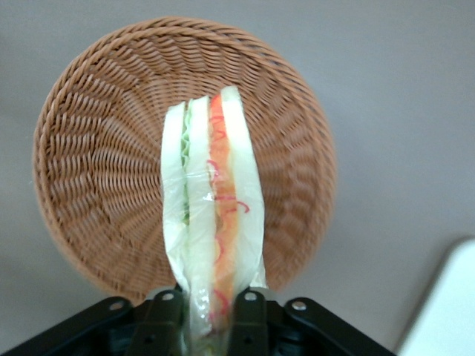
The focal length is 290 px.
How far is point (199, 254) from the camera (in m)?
0.128
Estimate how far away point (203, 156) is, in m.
0.147
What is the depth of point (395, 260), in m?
0.339
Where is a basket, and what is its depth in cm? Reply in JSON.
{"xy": [89, 171], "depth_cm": 32.0}
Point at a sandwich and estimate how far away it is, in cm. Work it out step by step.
Position in the image: (211, 222)
Edge pixels: (162, 223), (263, 219)
Apparent size = sqrt((263 - 162)**2 + (223 - 219)**2) = 101 px
True size ~ 4.8 cm
Depth = focal length * true size / apparent size = 290 * 4.8 / 101 = 13.8 cm
